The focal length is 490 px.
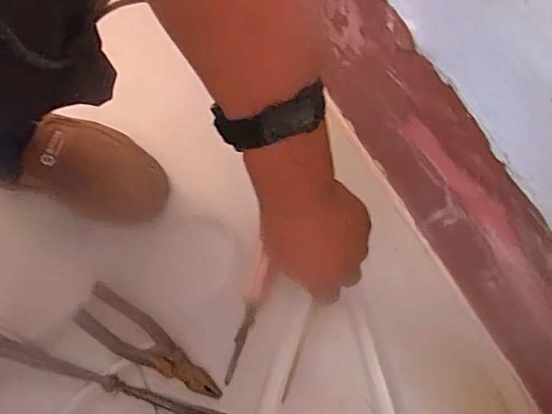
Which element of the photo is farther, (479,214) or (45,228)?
(45,228)

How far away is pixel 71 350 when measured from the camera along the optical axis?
0.49 m

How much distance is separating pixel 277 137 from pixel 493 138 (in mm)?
141

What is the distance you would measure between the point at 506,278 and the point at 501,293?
1.18 inches

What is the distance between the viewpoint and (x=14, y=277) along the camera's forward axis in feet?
1.70

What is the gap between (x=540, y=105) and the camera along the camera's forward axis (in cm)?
25.5

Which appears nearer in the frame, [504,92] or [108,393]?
[504,92]

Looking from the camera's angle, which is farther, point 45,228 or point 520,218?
point 45,228

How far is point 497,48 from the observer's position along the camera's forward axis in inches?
10.46

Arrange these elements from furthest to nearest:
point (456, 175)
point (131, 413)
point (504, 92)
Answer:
point (131, 413) → point (456, 175) → point (504, 92)

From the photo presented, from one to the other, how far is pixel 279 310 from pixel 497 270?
0.21 m

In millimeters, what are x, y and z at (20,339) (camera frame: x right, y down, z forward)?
(-262, 136, 499)

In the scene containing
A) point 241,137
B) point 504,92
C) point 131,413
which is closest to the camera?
point 504,92

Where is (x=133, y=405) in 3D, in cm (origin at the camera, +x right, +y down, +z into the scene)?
(-14.1, 19.7, 48.3)

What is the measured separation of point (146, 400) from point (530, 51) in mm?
443

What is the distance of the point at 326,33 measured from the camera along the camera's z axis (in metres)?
0.48

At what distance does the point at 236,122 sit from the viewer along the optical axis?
0.31 m

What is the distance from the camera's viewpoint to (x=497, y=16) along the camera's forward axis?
25.0cm

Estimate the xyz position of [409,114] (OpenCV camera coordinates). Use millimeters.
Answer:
(113, -78, 411)

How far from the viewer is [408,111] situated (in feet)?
1.34

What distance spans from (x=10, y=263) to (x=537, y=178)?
1.653 feet

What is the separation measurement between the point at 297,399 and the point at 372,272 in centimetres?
14.8

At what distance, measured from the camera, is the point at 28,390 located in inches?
19.44
